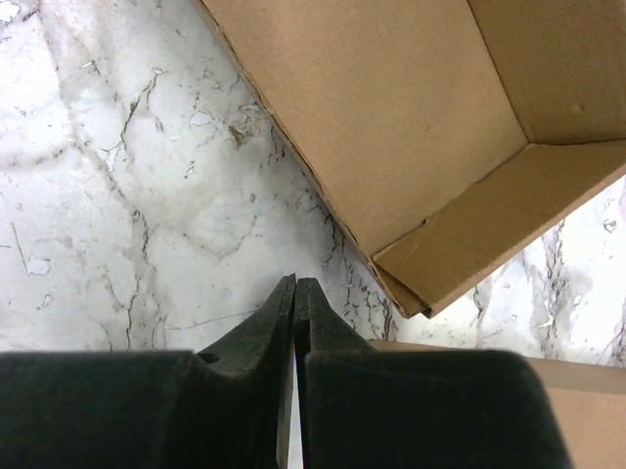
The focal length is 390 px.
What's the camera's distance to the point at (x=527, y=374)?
3.4 cm
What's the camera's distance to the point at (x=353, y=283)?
16.8 cm
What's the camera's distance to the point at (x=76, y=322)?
14.5 cm
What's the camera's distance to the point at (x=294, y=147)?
14.3 cm
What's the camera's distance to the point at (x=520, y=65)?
14.4 cm
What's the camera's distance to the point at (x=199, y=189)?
14.3 cm
